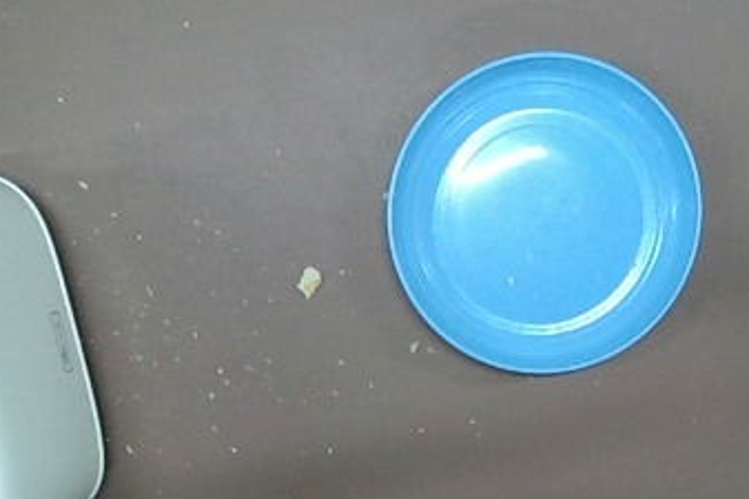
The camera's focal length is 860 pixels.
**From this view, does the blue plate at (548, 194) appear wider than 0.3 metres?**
nope

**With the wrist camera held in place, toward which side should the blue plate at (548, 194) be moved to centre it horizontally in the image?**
left

